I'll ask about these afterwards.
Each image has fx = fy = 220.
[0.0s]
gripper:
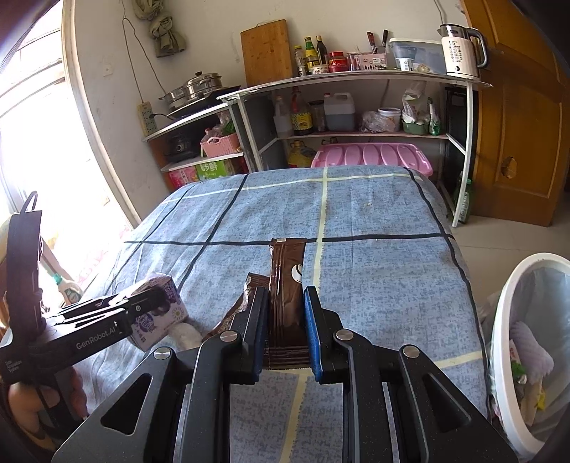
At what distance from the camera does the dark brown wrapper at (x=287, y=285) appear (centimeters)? The photo places the dark brown wrapper at (x=287, y=285) at a depth of 11.9 centimetres.
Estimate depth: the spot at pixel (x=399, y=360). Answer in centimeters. The range from the camera to the spot at pixel (x=399, y=360) is 6.2 centimetres.
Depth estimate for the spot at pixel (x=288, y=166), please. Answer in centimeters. The depth of the spot at pixel (x=288, y=166) is 131.1 centimetres.
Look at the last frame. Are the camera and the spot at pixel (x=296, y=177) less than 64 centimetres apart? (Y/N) Y
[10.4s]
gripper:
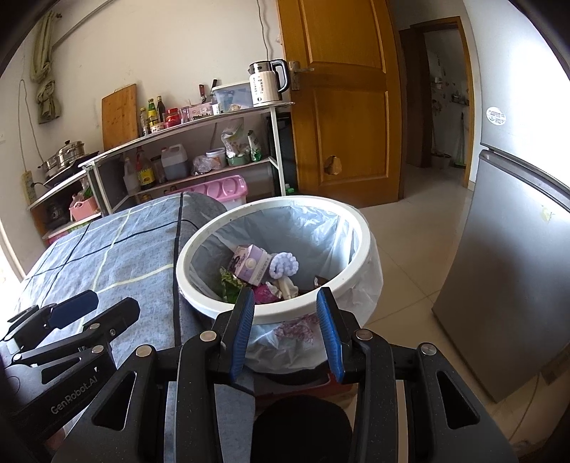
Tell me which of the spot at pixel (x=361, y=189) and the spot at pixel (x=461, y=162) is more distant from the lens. For the spot at pixel (x=361, y=189) versus the spot at pixel (x=461, y=162), the deeper object is the spot at pixel (x=461, y=162).
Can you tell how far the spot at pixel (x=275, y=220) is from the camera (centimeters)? Seen from the camera, the spot at pixel (x=275, y=220) lies at a depth of 36.8 centimetres.
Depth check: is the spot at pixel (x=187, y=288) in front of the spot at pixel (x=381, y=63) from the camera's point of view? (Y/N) Y
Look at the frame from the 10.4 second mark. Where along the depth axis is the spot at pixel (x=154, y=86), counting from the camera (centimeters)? The camera sees the spot at pixel (x=154, y=86) at a depth of 99.2 centimetres.
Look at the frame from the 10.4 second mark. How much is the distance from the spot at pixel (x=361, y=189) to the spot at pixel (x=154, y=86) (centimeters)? The 3D distance between the spot at pixel (x=361, y=189) and the spot at pixel (x=154, y=86) comes to 157.5 centimetres.
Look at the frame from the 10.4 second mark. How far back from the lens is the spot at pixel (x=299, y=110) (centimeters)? The spot at pixel (x=299, y=110) lies at roughly 104.9 centimetres from the camera.
